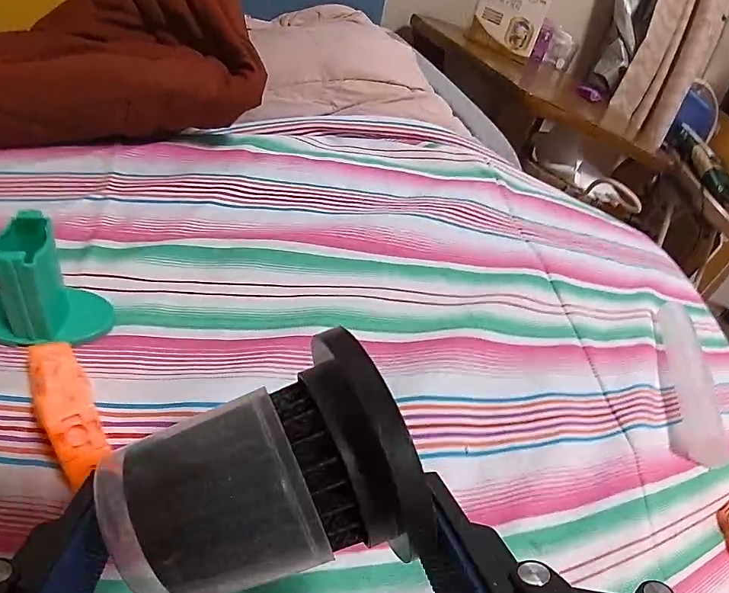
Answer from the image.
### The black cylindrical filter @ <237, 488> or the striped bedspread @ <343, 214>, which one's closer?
the black cylindrical filter

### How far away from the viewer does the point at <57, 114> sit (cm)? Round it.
26 centimeters

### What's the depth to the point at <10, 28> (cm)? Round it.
54 centimeters

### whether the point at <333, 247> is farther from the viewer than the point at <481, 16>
no

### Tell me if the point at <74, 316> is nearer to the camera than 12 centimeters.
no

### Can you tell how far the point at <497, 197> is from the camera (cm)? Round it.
40 centimeters

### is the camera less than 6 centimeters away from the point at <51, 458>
no

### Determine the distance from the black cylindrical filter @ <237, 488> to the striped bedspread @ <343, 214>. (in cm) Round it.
25 centimeters

